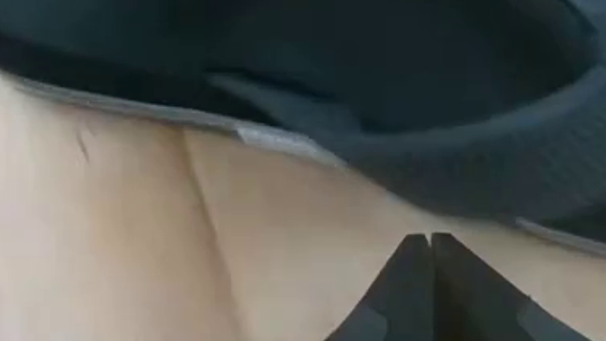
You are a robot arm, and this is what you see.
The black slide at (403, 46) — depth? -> around 16.7 cm
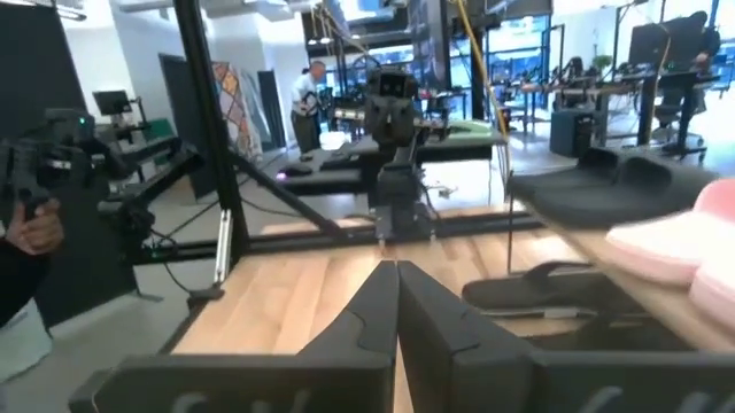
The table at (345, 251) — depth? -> around 78.3 cm
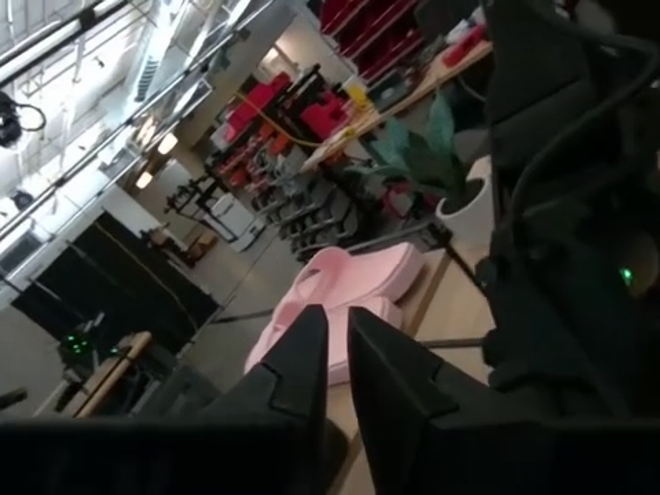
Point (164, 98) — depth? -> around 479.4 cm
